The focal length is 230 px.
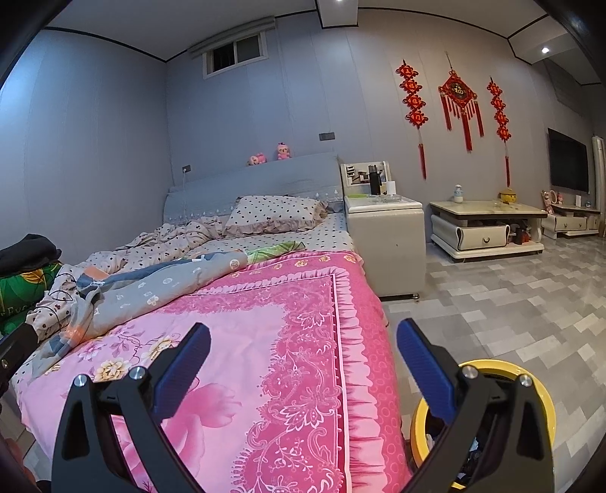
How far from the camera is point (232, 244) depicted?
5.109ft

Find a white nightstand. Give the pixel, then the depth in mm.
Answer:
(386,227), 1248 mm

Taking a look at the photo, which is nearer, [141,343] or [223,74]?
[141,343]

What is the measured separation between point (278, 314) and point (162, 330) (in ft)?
1.099

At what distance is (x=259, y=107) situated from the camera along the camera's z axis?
2142mm

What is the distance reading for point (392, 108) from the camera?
193.7 cm

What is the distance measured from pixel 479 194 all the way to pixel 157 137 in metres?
3.907

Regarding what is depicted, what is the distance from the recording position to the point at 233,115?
220.2cm

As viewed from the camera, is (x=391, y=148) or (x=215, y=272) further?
(x=391, y=148)

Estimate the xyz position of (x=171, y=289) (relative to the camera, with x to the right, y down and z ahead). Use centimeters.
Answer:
(-47.0, 11.1, 73.5)

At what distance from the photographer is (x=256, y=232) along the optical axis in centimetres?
176.8

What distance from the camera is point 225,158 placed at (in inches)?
94.00

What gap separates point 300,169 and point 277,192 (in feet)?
1.033

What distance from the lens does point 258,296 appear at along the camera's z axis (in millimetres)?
656

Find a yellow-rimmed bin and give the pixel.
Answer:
[507,368]

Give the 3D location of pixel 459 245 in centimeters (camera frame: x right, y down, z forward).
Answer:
(135.0, -11.1, 167.2)

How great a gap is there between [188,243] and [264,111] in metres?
1.641

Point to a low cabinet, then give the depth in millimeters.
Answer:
(484, 225), 1624 millimeters

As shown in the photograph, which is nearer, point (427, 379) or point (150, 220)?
point (427, 379)

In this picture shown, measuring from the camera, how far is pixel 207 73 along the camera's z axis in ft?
6.661
